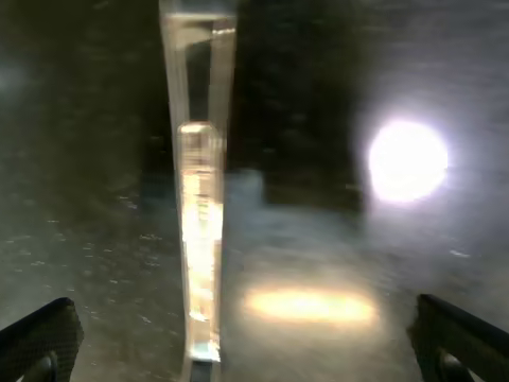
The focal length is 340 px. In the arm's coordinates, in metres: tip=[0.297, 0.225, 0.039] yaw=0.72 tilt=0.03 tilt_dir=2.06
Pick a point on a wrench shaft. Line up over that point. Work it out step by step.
Wrench shaft: pixel (199, 213)
Spot straight below the gripper: (242, 251)
Offset right in the picture ≈ -0.016 m
Offset up in the picture ≈ 0.015 m
Picture right, in the arm's axes = (cos(yaw), sin(yaw)) = (cos(0.72), sin(0.72)) = (0.752, 0.659)
Picture up, in the arm's axes = (-sin(yaw), cos(yaw)) = (-0.659, 0.752)
Move = offset right × picture right + offset up × picture up = -0.016 × (0.752, 0.659) + 0.015 × (-0.659, 0.752) = (-0.022, 0.001) m
Goal = tip + move = (0.297, 0.225) + (-0.022, 0.001) = (0.275, 0.226) m
Length of the move = √((-0.022)² + 0.001²) = 0.022 m
Lined up already (within 0.02 m)? 0.022 ≥ 0.02, so no
